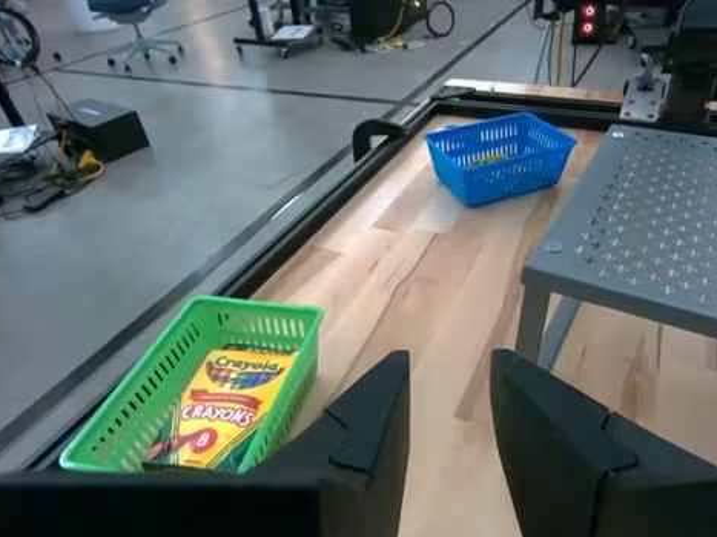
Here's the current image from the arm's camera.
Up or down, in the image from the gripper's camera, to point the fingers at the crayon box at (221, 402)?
down
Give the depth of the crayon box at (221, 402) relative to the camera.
341 millimeters
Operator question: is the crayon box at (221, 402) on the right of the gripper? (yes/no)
no
